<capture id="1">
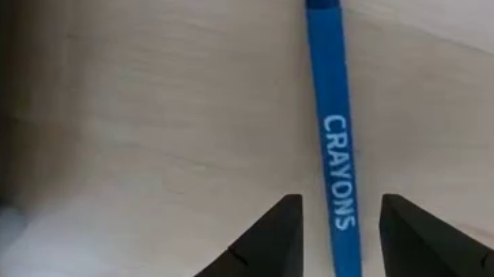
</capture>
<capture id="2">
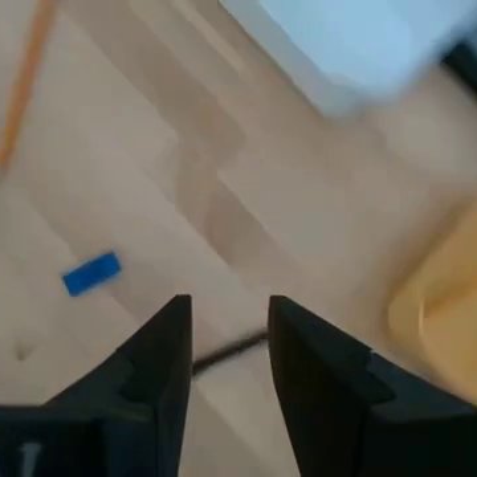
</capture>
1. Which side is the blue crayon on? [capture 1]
right
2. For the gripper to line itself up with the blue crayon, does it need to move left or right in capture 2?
left
